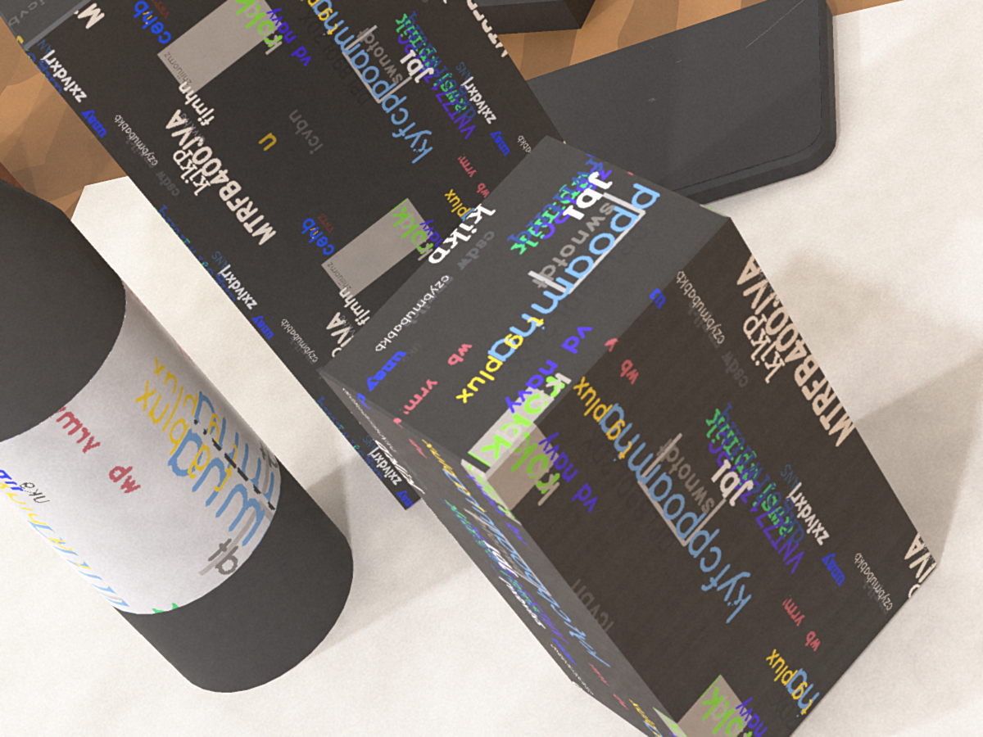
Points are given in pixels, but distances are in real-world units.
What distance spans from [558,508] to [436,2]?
0.159 meters

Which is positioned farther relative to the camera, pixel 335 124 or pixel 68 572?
pixel 68 572

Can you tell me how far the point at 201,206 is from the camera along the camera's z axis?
1.950 feet

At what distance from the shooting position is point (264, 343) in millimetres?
752

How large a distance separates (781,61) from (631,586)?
245 millimetres

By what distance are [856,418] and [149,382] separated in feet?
0.591

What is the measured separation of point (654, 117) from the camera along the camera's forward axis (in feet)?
2.358

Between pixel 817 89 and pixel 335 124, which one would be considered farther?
pixel 817 89

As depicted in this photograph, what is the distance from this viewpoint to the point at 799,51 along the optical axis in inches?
27.83

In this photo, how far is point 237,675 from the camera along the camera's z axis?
0.653m

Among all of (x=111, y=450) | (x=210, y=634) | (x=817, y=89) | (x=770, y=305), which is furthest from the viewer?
(x=817, y=89)

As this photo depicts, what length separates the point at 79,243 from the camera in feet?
1.919

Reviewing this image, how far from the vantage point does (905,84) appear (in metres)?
0.689

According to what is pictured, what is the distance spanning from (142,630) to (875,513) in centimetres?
20.9

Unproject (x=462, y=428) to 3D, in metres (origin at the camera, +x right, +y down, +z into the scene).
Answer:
(-0.006, 0.012, 0.488)

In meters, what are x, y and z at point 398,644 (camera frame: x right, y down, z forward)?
(-0.025, 0.074, 0.643)

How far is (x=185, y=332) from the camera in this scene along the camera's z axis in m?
0.774
